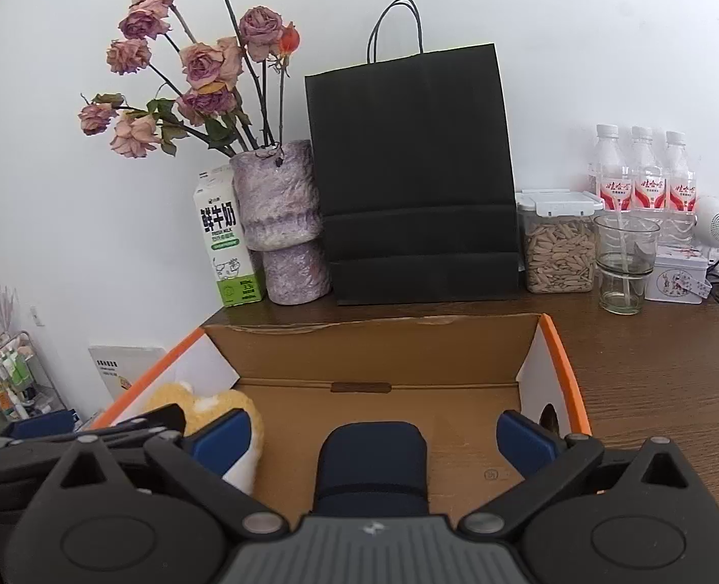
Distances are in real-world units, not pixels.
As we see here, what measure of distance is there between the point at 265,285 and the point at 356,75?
378mm

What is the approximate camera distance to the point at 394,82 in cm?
42.5

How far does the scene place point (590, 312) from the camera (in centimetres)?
40.0

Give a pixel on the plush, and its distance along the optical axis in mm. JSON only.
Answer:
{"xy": [212, 406], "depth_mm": 258}

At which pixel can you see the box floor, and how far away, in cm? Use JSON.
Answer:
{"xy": [468, 430], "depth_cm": 27.0}

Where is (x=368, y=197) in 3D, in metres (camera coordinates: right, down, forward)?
(0.011, -0.125, 0.485)

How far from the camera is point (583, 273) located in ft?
1.44

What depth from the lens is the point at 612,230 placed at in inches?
14.46

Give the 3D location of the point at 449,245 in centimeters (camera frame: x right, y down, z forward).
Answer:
(11.5, -6.1, 47.3)

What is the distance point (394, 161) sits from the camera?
458 mm

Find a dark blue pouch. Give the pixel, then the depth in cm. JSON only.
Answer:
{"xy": [372, 464], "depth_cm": 21.8}

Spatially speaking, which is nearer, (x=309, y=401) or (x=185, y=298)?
(x=309, y=401)

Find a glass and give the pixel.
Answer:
[623,271]

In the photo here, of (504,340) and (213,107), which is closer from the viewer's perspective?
(504,340)

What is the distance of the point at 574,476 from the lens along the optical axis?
0.06 m

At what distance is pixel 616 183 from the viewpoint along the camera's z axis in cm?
42.1

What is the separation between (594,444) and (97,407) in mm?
1632

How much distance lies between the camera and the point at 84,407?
48.87 inches

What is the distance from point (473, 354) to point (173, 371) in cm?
27.3

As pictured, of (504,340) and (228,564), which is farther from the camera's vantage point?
(504,340)

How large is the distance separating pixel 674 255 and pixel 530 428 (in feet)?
1.50
